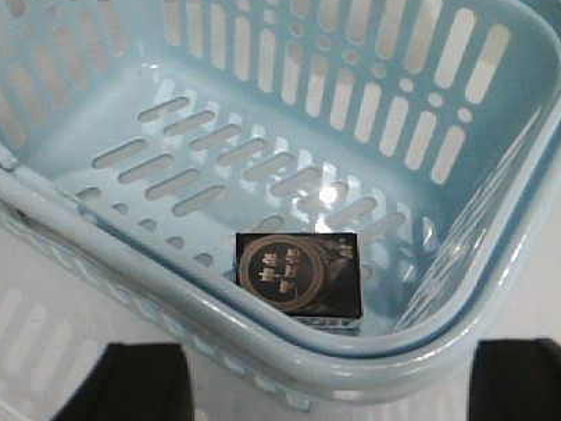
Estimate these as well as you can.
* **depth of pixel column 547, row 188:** 24.8 centimeters
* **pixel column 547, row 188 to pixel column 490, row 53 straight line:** 12.4 centimeters
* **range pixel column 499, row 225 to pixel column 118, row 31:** 31.7 centimeters
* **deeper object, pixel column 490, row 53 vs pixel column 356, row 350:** Pixel column 490, row 53
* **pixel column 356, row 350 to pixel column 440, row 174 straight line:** 23.9 centimeters
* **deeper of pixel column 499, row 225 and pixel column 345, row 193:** Pixel column 345, row 193
